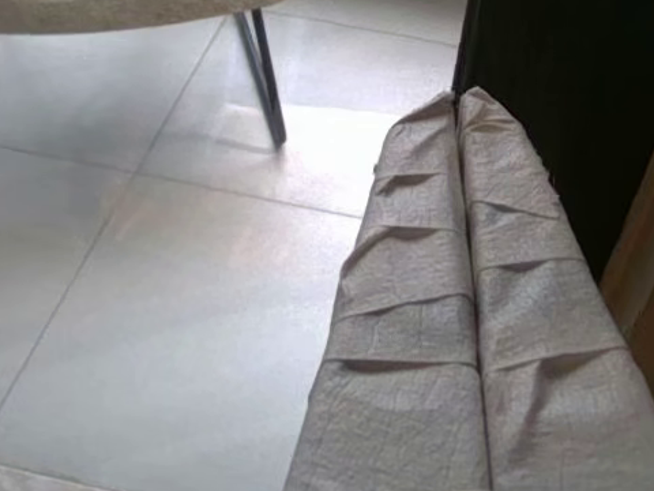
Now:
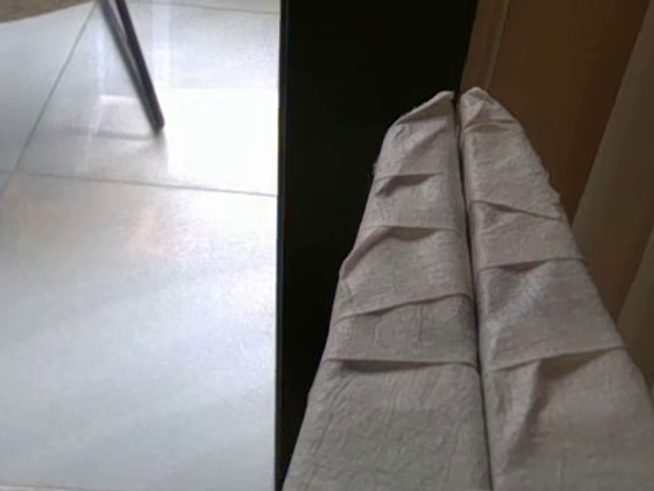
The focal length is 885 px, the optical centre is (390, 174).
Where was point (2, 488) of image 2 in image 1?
[95, 489]
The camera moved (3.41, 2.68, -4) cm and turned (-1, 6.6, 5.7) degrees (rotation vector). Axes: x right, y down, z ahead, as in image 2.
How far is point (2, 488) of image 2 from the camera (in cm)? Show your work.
Same point in image 1: (95, 489)
Lens distortion: small
With the camera's turn undone = (95, 489) rotated by (1, -6.6, -5.7) degrees = (13, 519)
Shift in y = 519 - 488 = 31 px
Pixels from centre = 519 - 174 = 345 px
Depth = (focal length * move down - pixels from centre * move ahead) / shift = (885 * 2.68 - 345 * (-4)) / 31 = (2371.8 - (-1380)) / 31 = 3751.8 / 31 = 121.0 cm
